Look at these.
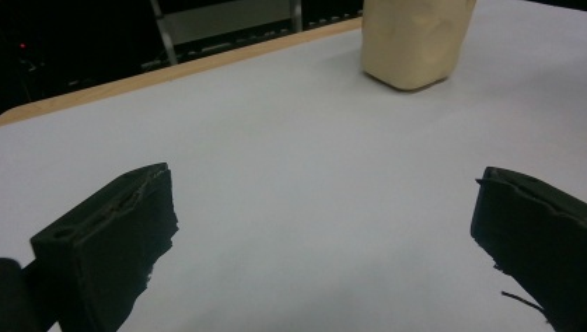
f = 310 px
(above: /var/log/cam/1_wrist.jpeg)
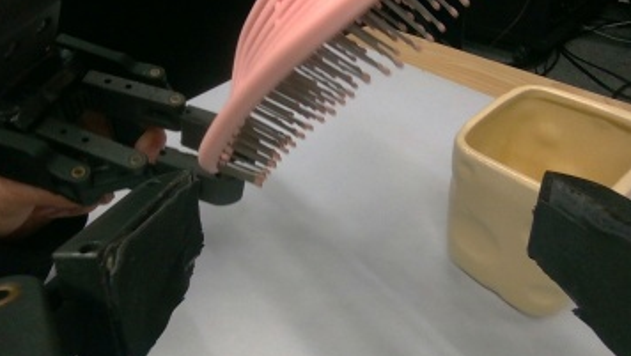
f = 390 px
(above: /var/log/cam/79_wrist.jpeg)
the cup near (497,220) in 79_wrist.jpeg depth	20.5 cm
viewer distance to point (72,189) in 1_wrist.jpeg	23.4 cm
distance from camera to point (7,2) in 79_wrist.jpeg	15.6 cm
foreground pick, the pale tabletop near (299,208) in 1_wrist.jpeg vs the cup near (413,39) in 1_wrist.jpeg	the pale tabletop
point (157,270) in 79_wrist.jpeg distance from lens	7.2 cm
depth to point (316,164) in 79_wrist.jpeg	38.3 cm
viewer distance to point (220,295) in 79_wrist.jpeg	29.7 cm
